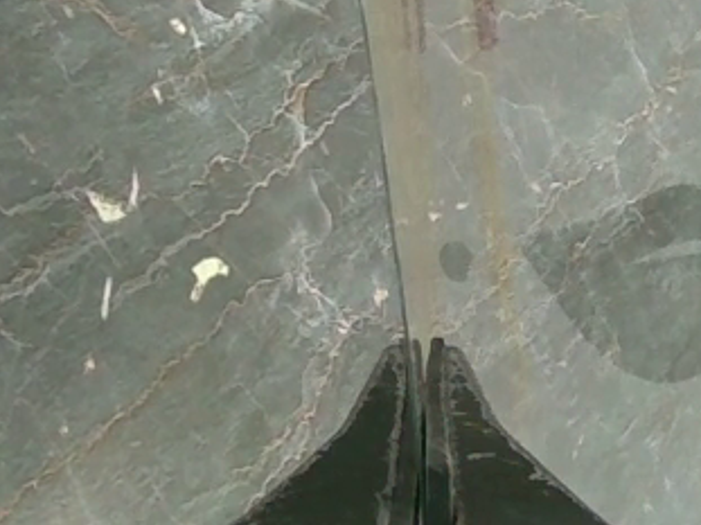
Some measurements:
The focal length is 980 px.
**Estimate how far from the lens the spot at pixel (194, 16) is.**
21.0 cm.

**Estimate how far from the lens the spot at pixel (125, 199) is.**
19.8 cm.

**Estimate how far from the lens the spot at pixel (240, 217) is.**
21.3 cm.

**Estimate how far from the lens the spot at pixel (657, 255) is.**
30.4 cm.

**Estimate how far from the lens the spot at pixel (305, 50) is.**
22.7 cm.

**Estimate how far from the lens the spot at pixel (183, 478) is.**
20.1 cm.

